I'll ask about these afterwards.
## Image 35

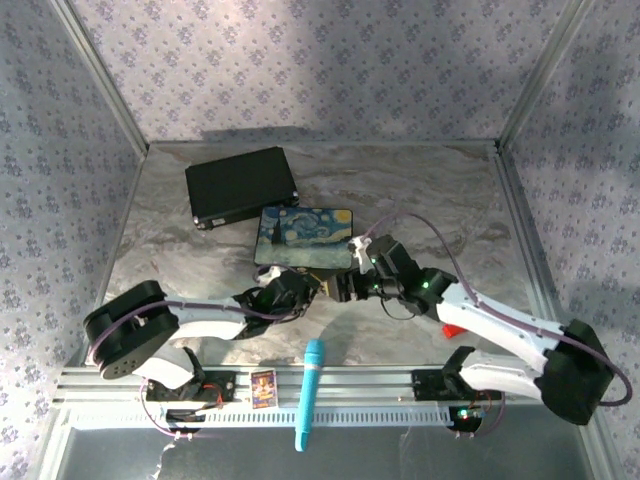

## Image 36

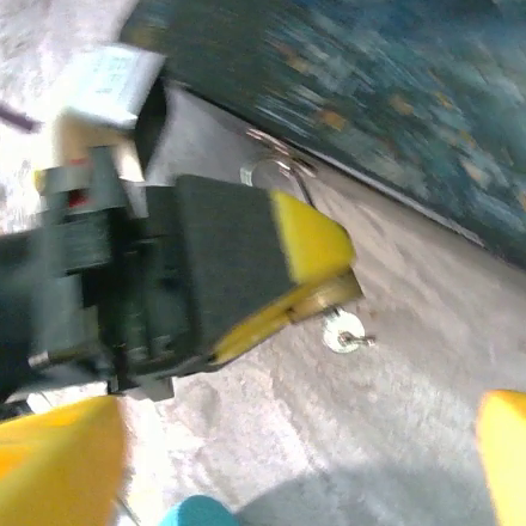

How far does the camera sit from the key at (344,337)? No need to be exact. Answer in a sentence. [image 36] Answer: The key at (344,337) sits about 0.23 m away.
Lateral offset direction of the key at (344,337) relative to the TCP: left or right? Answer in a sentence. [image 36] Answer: For the key at (344,337), it's right.
